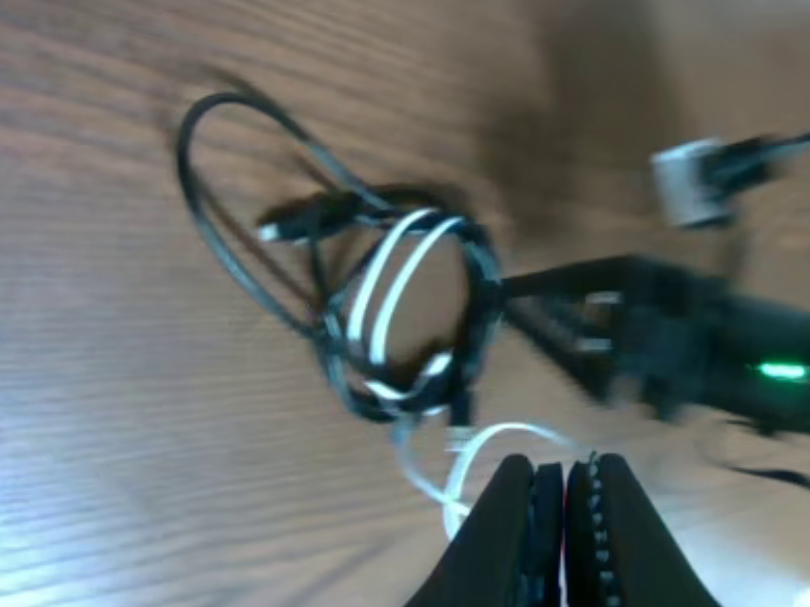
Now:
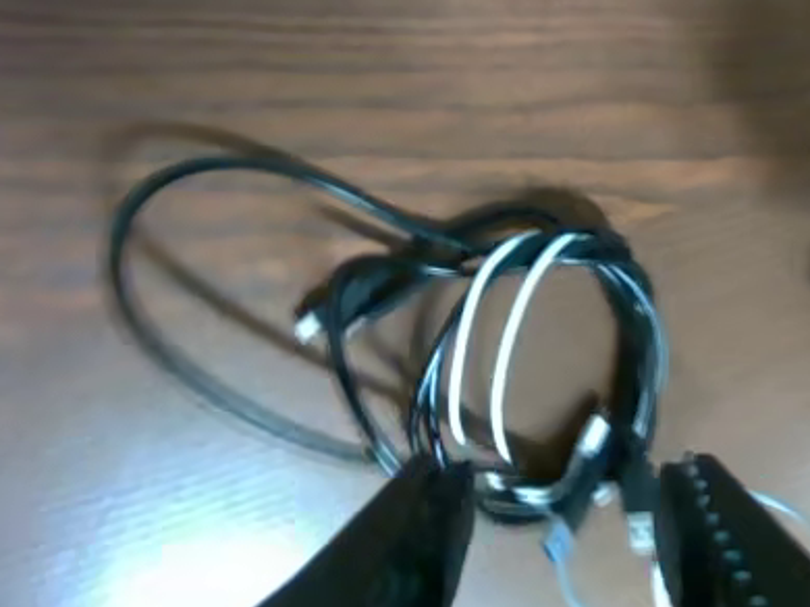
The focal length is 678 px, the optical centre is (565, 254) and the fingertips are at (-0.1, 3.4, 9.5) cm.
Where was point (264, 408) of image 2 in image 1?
[249, 274]
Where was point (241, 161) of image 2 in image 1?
[256, 103]
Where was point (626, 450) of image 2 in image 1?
[459, 379]
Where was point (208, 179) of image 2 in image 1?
[229, 109]
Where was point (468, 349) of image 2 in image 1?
[378, 280]
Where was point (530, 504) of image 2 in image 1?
[385, 403]
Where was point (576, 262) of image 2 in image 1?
[456, 238]
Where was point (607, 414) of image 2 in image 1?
[451, 351]
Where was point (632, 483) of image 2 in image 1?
[458, 405]
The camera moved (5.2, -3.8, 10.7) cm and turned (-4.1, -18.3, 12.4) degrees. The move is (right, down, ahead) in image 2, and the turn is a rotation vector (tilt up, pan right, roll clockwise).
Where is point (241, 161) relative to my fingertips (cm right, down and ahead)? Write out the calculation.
Same point in image 1: (256, 103)
Lens distortion: small
Without the rotation = (256, 103) rotated by (4.1, 18.3, -12.4) degrees = (460, 110)
Parallax in x = 460 - 241 = 219 px
Pixels from centre = 460 - 565 = -105 px
Depth = (focal length * move right - pixels from centre * move ahead) / parallax = (678 * 5.2 - (-105) * 10.7) / 219 = (3525.6 - (-1123.5)) / 219 = 4649.1 / 219 = 21.2 cm
Right of the camera = (x - centre x) * depth / focal length = (241 - 565) * 21.2 / 678 = -10.1 cm
Down from the camera = (y - centre y) * depth / focal length = (161 - 254) * 21.2 / 678 = -2.9 cm
Offset = (right, down, depth) - fingertips = (-10.1, -2.9, 21.2) - (-0.1, 3.4, 9.5) = (-10.0, -6.3, 11.7) cm
Between the fingers? no
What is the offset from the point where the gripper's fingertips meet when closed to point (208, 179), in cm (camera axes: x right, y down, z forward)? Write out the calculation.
Same point in image 1: (229, 109)
Lens distortion: small
Without the rotation = (229, 109) rotated by (4.1, 18.3, -12.4) degrees = (440, 122)
Parallax in x = 440 - 208 = 232 px
Pixels from centre = 440 - 565 = -125 px
Depth = (focal length * move right - pixels from centre * move ahead) / parallax = (678 * 5.2 - (-125) * 10.7) / 232 = (3525.6 - (-1337.5)) / 232 = 4863.1 / 232 = 21.0 cm
Right of the camera = (x - centre x) * depth / focal length = (208 - 565) * 21.0 / 678 = -11.1 cm
Down from the camera = (y - centre y) * depth / focal length = (179 - 254) * 21.0 / 678 = -2.3 cm
Offset = (right, down, depth) - fingertips = (-11.1, -2.3, 21.0) - (-0.1, 3.4, 9.5) = (-11.0, -5.7, 11.5) cm
Between the fingers? no
